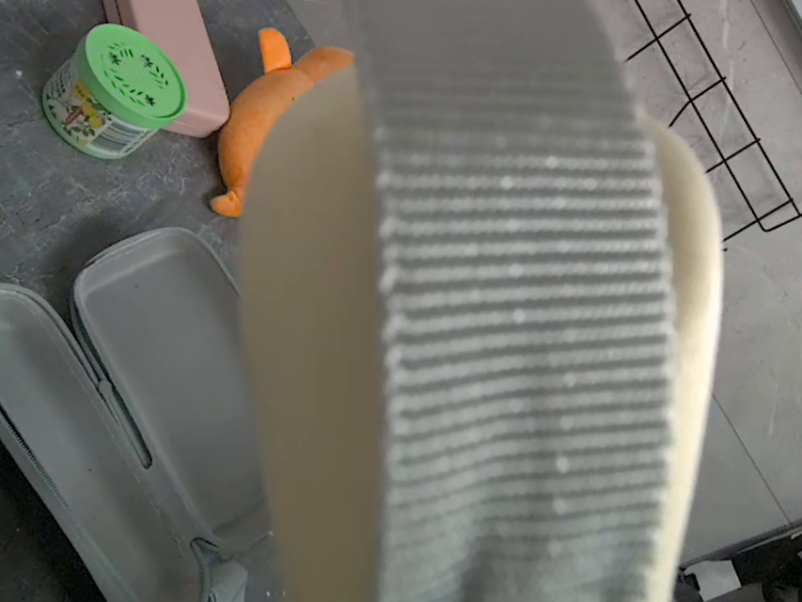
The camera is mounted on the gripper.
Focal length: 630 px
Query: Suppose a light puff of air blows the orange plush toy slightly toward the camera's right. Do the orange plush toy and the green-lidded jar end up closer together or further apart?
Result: further apart
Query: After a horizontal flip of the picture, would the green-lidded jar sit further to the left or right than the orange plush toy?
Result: right
